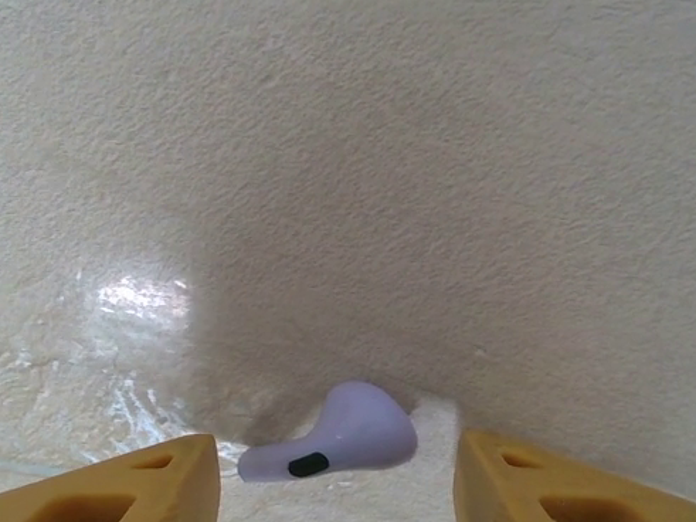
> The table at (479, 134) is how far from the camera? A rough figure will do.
Around 3 inches.
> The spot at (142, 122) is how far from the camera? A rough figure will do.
Around 3 inches.
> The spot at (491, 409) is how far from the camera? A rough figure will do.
Around 4 inches.
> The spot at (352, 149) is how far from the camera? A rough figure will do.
Around 3 inches.
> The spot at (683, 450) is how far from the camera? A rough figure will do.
Around 4 inches.
